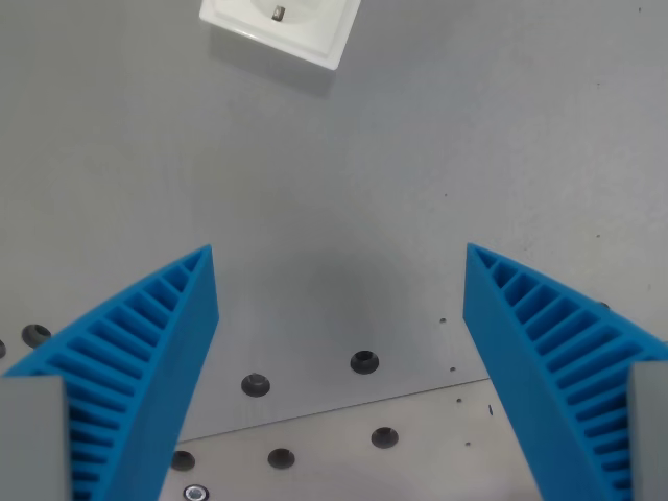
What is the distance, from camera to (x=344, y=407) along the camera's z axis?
407 millimetres

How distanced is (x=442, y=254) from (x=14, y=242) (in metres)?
0.239

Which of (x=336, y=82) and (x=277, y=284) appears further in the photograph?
(x=277, y=284)

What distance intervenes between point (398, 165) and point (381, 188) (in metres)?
0.015

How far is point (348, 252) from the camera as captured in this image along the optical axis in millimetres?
360

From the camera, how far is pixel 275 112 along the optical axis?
32.5 centimetres

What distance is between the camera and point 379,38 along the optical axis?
0.310m

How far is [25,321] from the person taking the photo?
374mm

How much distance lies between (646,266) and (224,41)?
0.265 m

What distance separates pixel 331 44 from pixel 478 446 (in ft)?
0.929

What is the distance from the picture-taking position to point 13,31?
30.6 centimetres

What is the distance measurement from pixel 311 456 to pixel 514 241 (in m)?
0.195

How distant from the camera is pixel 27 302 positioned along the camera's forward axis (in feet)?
1.209

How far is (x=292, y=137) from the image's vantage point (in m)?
0.331

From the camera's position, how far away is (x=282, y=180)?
1.118 feet

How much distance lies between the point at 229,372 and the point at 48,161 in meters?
0.160

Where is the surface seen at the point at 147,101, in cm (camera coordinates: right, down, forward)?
(-9.6, -7.9, 32.1)

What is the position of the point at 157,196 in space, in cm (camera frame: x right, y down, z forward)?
(-9.8, -3.3, 34.3)

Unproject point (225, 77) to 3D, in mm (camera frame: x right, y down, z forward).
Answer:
(-56, -90, 317)

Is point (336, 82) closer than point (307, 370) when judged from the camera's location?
Yes

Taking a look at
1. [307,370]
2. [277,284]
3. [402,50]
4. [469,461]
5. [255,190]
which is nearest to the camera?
[402,50]

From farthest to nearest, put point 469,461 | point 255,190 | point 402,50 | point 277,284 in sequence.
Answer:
point 469,461
point 277,284
point 255,190
point 402,50
